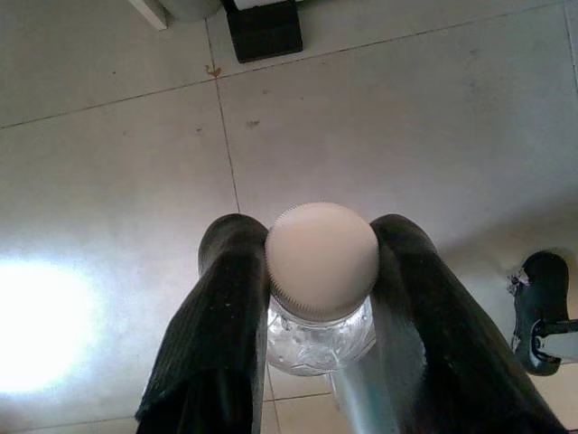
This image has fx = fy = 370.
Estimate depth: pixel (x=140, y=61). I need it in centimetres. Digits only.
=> 65.0
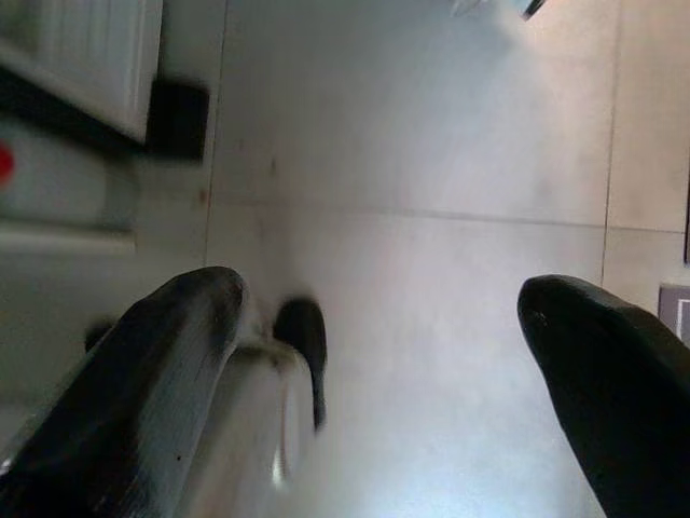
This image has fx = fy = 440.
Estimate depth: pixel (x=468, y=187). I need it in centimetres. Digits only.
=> 63.6
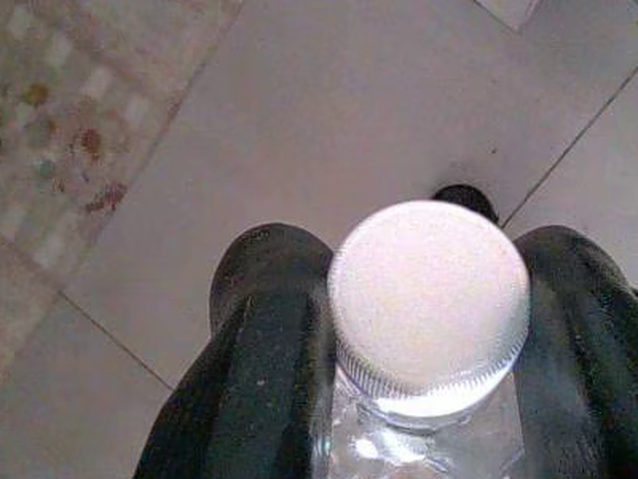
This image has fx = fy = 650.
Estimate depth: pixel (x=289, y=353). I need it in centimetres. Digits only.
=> 6.9
